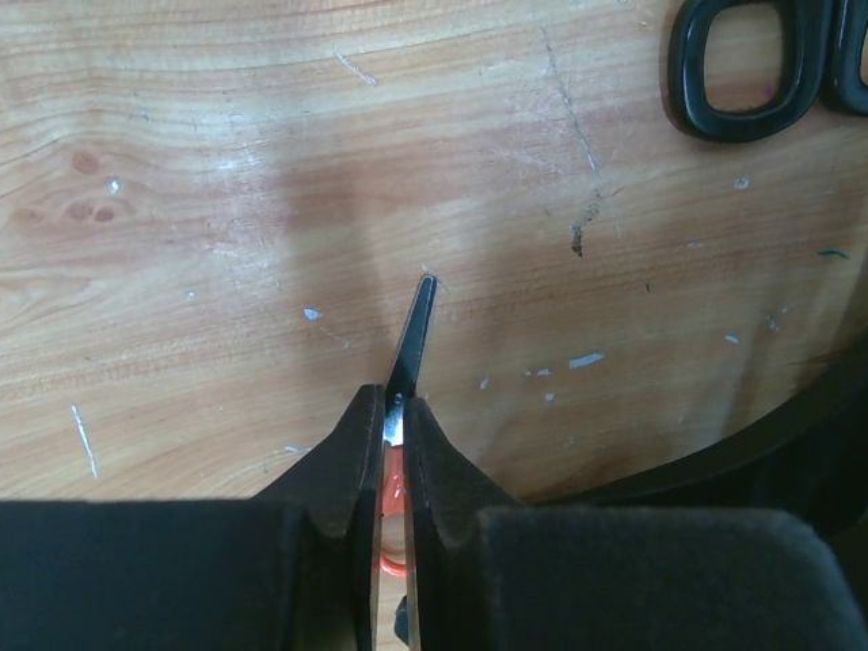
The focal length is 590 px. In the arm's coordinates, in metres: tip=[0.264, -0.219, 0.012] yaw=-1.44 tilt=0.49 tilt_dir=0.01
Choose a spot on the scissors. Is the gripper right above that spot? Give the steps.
Scissors: pixel (834, 57)
Where the gripper would land: (392, 398)
Gap right in the image ≈ 0.089 m
Gap up in the image ≈ 0.082 m
Image right, in the arm's axes = (cos(yaw), sin(yaw)) = (cos(-1.44), sin(-1.44)) = (0.130, -0.991)
Image up, in the arm's axes = (-sin(yaw), cos(yaw)) = (0.991, 0.130)
Move = gap right · image right + gap up · image up = 0.089 · (0.130, -0.991) + 0.082 · (0.991, 0.130) = (0.093, -0.078) m
Target = tip + move = (0.264, -0.219) + (0.093, -0.078) = (0.357, -0.297) m
Length of the move = √(0.093² + (-0.078)²) = 0.121 m
Lined up (within 0.02 m)? 0.121 ≥ 0.02, so no
